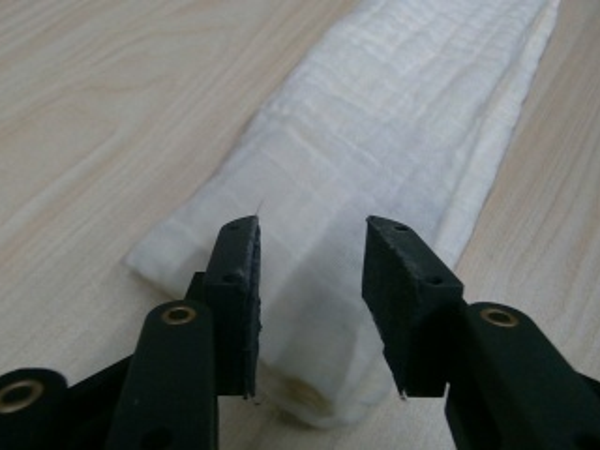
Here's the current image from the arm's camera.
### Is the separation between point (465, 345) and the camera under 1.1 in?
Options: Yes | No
No

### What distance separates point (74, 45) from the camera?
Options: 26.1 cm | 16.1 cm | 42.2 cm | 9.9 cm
16.1 cm

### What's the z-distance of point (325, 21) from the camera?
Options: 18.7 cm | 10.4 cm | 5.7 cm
18.7 cm

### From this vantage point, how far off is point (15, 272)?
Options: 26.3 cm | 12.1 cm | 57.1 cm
12.1 cm

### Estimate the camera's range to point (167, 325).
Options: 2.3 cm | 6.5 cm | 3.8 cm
6.5 cm

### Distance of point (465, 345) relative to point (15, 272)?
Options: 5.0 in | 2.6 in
5.0 in

